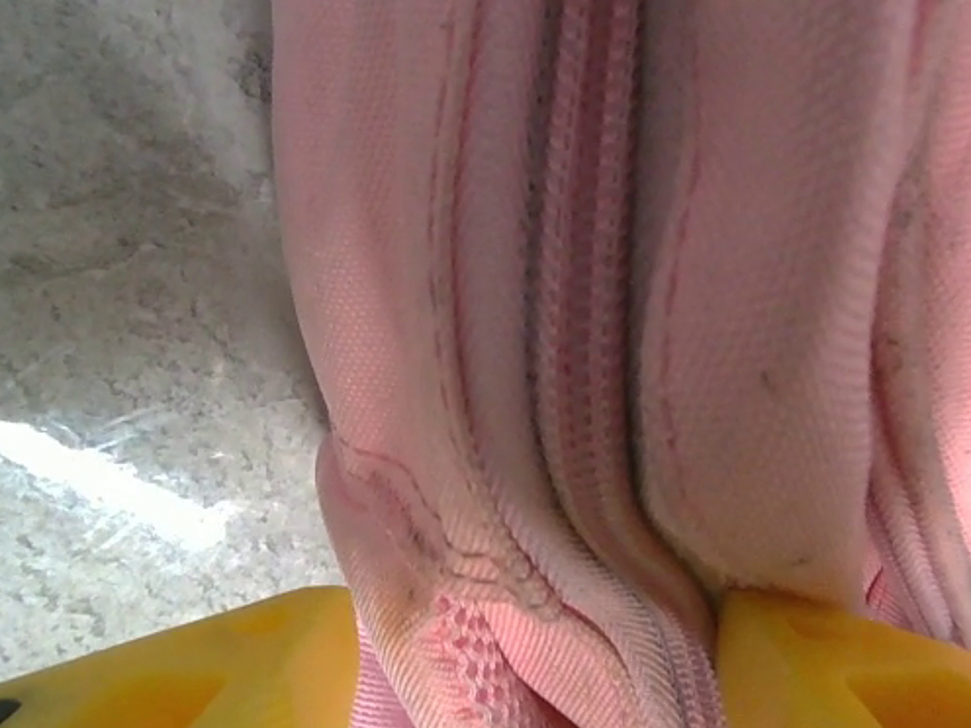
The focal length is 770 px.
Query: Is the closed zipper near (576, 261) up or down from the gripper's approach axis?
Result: Up.
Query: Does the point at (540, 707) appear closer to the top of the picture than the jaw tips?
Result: No.
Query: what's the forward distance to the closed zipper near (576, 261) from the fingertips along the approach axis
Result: About 0.6 cm.
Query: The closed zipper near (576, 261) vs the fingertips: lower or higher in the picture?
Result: Higher.
